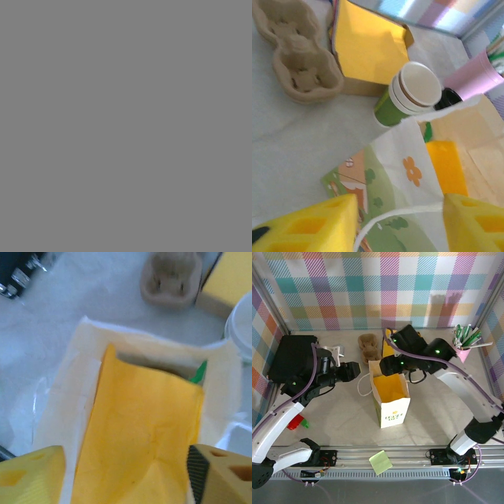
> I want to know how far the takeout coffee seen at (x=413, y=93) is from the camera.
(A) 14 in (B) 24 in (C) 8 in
(A) 14 in
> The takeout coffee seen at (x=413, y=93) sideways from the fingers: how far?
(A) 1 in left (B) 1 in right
(B) 1 in right
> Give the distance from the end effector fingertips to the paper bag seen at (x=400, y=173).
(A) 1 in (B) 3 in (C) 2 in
(B) 3 in
